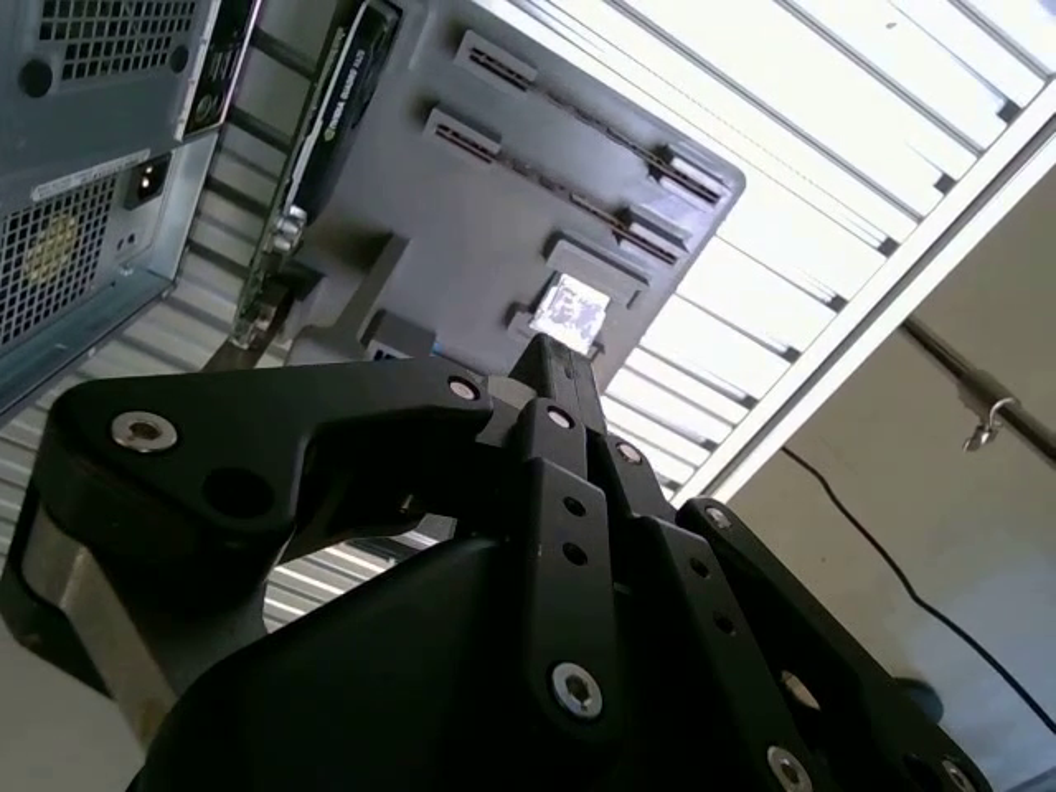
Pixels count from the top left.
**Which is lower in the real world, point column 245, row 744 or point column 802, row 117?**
point column 802, row 117

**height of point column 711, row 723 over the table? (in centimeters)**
approximately 31.1 centimeters

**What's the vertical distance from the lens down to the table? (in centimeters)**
approximately 35.2 centimeters

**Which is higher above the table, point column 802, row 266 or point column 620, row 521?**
point column 620, row 521

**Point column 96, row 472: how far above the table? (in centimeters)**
approximately 30.2 centimeters

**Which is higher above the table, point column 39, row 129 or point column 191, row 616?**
point column 191, row 616

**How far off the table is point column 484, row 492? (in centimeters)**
approximately 26.6 centimeters

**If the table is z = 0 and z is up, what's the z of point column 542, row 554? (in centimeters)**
approximately 29.5 centimeters

